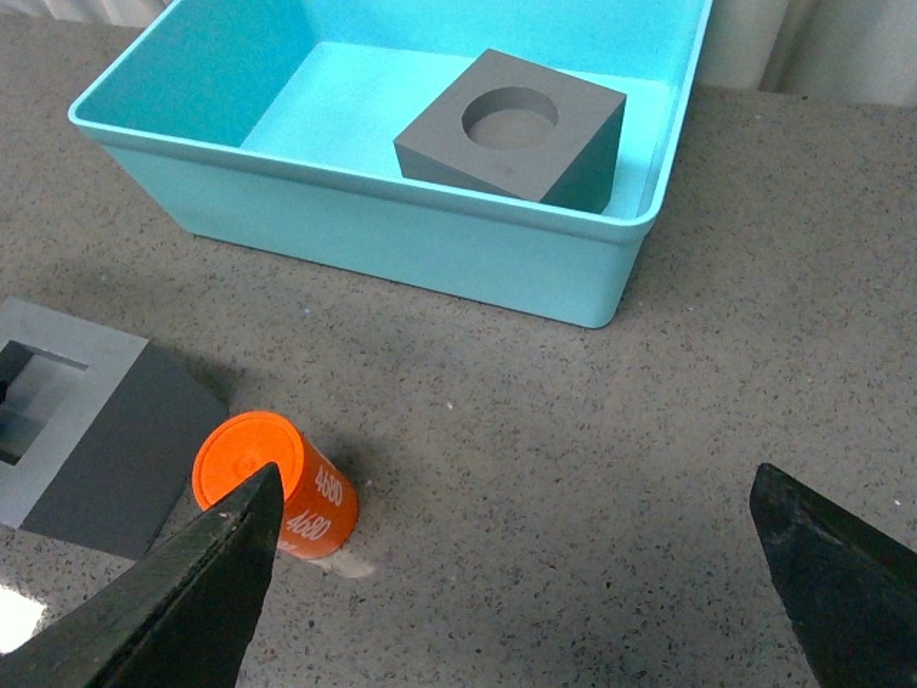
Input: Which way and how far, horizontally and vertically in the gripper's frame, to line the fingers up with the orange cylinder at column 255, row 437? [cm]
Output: Move the gripper 8.9 cm to the left and 7.3 cm down.
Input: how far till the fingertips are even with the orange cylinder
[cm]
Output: It's 10.2 cm.
